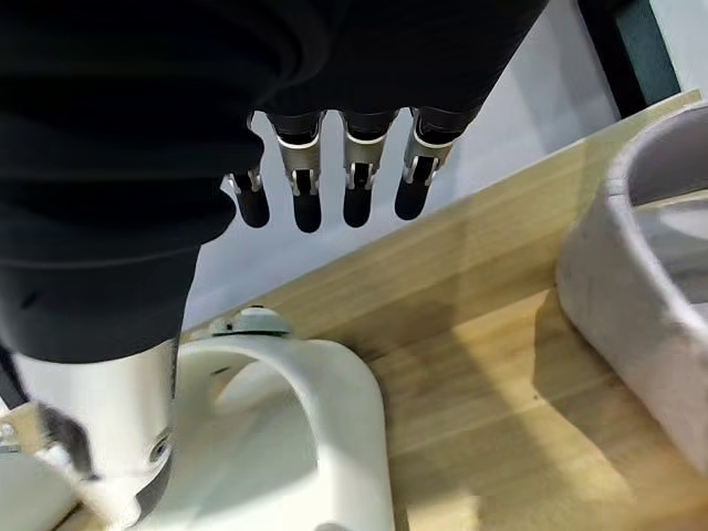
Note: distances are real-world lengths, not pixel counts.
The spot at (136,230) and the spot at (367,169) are 111 mm apart.
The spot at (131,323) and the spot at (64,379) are 20 mm apart.
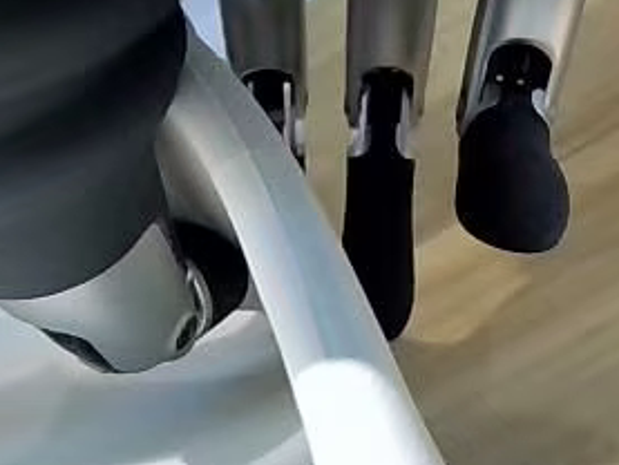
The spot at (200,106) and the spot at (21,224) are 24 mm apart.
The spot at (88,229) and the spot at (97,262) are 7 mm apart.
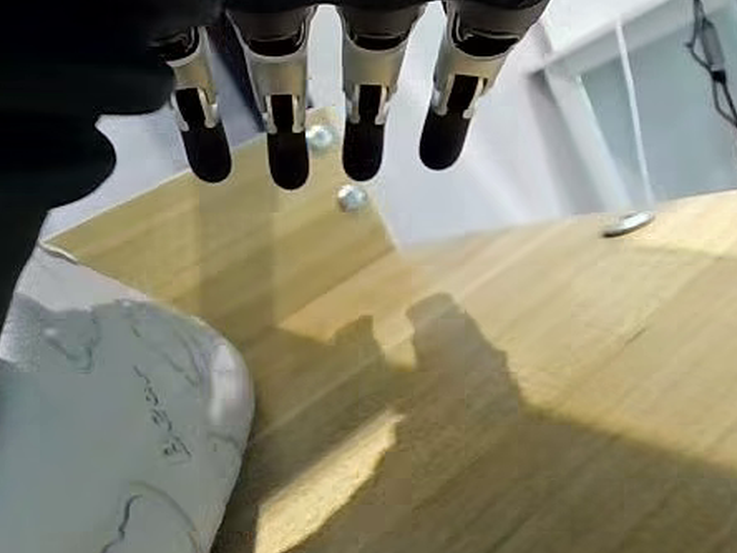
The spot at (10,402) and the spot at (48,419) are 7 mm apart.
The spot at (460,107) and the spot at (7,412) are 121 mm apart.
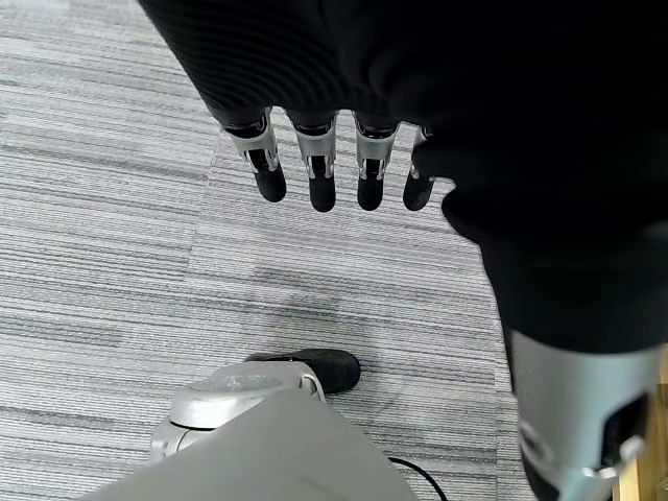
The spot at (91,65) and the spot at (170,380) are 604 mm apart.
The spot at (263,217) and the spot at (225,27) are 523 mm apart.
